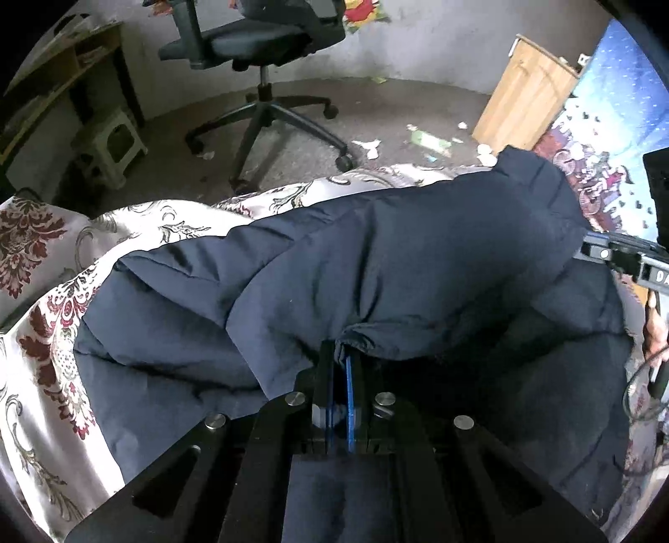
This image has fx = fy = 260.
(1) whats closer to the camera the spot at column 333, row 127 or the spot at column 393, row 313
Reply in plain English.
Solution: The spot at column 393, row 313 is nearer.
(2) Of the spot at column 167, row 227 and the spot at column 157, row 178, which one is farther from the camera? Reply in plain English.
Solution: The spot at column 157, row 178 is the more distant one.
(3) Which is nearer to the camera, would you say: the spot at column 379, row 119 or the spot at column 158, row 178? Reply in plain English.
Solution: That's the spot at column 158, row 178.
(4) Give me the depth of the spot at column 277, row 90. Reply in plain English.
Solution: The camera is 108.0 cm from the spot at column 277, row 90.
